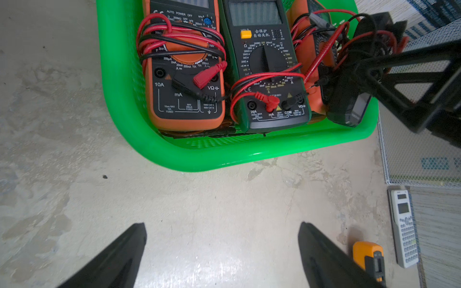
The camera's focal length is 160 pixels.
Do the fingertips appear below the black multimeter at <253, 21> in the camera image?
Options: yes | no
yes
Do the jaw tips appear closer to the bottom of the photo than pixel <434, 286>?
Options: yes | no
no
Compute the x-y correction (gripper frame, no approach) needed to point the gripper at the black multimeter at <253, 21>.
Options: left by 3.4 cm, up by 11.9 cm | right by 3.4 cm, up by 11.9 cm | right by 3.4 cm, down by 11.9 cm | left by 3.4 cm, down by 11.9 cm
right by 3.4 cm, up by 11.9 cm
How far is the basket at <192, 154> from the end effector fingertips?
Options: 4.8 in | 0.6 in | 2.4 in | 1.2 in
2.4 in
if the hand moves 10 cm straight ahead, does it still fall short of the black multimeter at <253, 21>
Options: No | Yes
Yes
